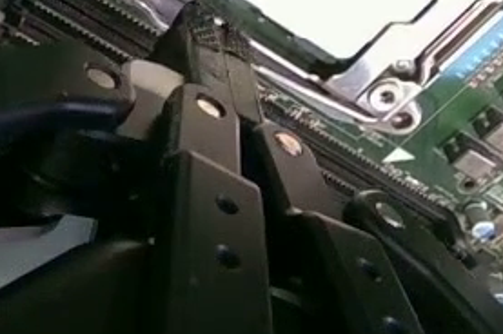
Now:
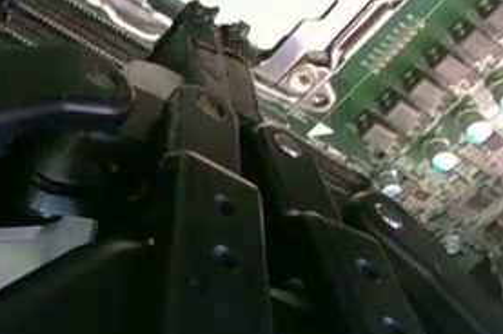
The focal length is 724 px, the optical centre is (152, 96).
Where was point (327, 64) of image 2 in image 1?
[416, 77]
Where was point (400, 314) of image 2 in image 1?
on the gripper
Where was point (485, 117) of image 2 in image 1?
out of view
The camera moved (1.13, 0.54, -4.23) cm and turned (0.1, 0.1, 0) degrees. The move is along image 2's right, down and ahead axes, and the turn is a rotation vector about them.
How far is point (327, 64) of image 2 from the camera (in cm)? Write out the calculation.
In image 1: (416, 77)
Lens distortion: small
Corrected for the turn = (416, 77) rotated by (-0.1, -0.1, 0) degrees = (415, 78)
Disparity in x = 415 − 327 = 88 px
Pixels from centre = 415 − 152 = 263 px
Depth = (focal length × move right − pixels from centre × move ahead) ÷ disparity = (724 × 1.13 − 263 × (-4.23)) ÷ 88 = (818.12 − (-1112.49)) ÷ 88 = 1930.61 ÷ 88 = 21.9 cm
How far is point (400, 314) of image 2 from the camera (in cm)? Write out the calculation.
In image 1: it moves with the camera, so can't triangulate
Depth by eye ≈ 8.6 cm
